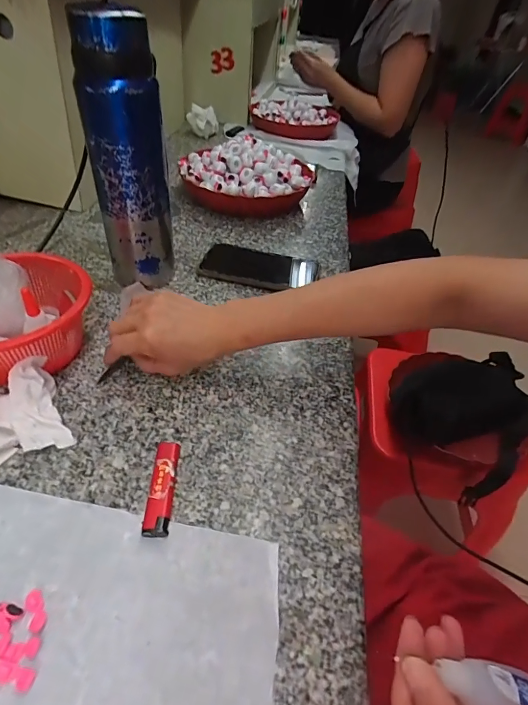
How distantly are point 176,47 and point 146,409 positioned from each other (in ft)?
3.154

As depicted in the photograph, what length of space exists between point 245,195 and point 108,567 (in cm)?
55.8

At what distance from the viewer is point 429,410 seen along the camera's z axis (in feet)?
2.086

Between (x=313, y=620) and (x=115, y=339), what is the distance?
276 mm

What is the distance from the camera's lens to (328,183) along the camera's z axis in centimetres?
84.3

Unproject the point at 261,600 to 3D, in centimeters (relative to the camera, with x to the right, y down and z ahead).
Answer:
(-0.2, 16.9, 26.3)

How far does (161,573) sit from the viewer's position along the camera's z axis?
26.8cm

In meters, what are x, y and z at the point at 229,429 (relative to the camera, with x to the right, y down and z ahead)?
(-0.032, 0.071, 0.360)

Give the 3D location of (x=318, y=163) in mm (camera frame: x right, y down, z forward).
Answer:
(122, -426, 872)

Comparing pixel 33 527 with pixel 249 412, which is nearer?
pixel 33 527

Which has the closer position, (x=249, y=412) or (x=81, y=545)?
(x=81, y=545)

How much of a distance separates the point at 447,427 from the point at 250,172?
0.535 metres

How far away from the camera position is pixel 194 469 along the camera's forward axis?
32.8cm

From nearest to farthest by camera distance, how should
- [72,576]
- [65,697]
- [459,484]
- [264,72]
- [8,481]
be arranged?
1. [65,697]
2. [72,576]
3. [8,481]
4. [459,484]
5. [264,72]

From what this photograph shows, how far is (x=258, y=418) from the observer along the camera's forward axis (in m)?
0.372

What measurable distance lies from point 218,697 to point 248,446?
17.0cm

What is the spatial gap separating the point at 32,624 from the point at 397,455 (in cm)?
54.9

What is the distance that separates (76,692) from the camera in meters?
0.222

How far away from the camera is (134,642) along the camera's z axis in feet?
0.785

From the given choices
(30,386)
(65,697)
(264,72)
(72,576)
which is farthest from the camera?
(264,72)

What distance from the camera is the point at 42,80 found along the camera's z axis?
527 mm

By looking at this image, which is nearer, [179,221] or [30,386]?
[30,386]

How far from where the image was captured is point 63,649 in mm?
234
